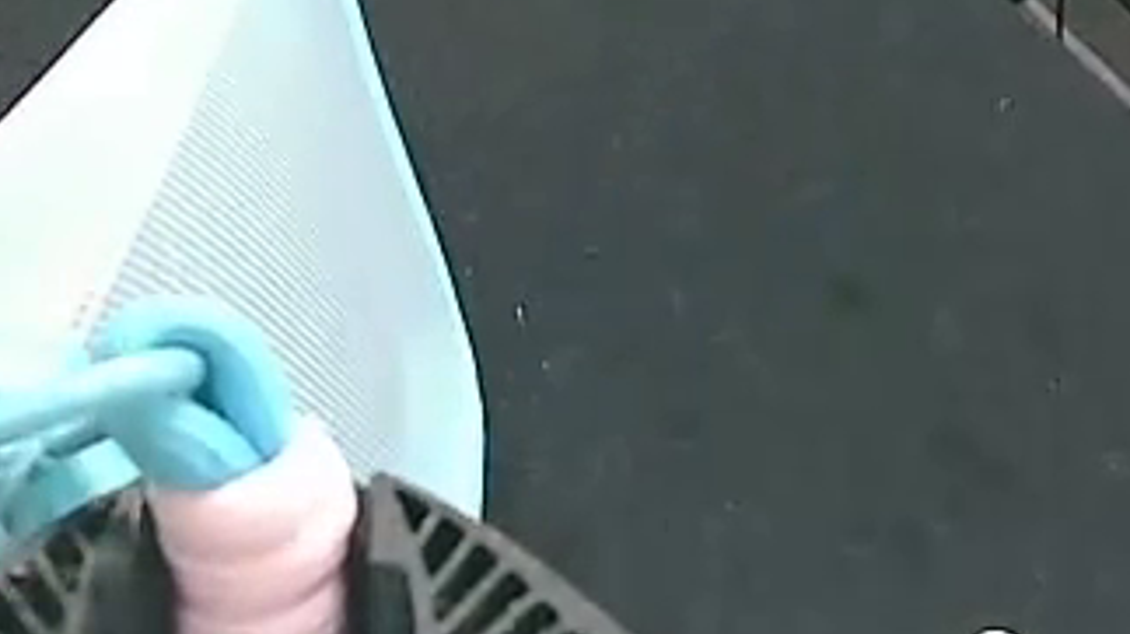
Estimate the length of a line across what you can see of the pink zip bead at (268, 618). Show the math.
True span ≈ 1.4 cm
Edge pixels: (178, 630), (345, 609)
Apparent span = √((345 - 178)² + (630 - 609)²) = 168 px
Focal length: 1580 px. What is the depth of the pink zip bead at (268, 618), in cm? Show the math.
Distance from the camera = focal length · true span / apparent span = 1580 · 1.4 / 168 = 13.2 cm
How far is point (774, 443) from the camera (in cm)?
35.9
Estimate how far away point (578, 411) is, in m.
0.351
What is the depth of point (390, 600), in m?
0.120
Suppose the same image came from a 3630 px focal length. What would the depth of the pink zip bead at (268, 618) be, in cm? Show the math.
Distance from the camera = focal length · true span / apparent span = 3630 · 1.4 / 168 = 30.2 cm
